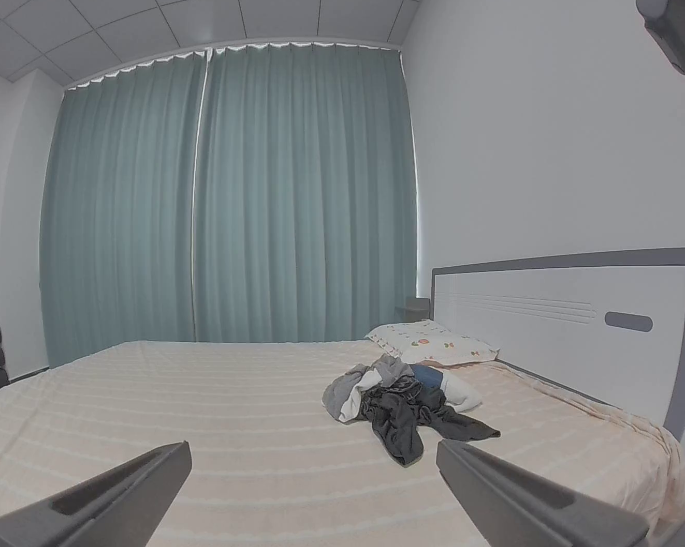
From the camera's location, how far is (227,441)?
0.483 metres

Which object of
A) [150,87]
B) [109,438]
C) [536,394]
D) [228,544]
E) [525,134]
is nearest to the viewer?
[228,544]

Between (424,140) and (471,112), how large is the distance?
0.626 metres

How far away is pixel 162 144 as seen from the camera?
71.24 inches

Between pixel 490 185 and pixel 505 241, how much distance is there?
0.295 m

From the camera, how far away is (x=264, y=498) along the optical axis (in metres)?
0.327

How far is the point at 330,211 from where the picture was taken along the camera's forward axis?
199.6 cm

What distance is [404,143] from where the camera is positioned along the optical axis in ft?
6.911

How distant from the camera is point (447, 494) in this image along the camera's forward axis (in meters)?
0.346

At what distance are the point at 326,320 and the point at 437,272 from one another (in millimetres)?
847

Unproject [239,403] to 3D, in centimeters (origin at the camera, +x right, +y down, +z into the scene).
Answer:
(-29.7, 37.3, 68.4)

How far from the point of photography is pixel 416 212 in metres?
2.090

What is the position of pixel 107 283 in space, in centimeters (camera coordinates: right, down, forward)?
(-188.2, 1.1, 169.6)

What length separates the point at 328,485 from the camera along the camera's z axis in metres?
0.375

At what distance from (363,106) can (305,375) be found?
2104 mm

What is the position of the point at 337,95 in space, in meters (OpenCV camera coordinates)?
(-0.008, -1.465, 2.045)

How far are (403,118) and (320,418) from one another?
2.307 metres

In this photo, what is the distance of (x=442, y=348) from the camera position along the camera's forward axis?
3.602 ft

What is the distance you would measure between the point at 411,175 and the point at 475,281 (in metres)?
1.157

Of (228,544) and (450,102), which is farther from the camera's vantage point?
(450,102)

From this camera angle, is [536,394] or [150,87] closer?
[536,394]

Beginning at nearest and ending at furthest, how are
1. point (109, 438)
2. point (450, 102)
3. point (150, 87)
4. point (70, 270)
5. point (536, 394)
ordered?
point (109, 438)
point (536, 394)
point (450, 102)
point (70, 270)
point (150, 87)

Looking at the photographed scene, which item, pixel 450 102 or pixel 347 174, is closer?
pixel 450 102
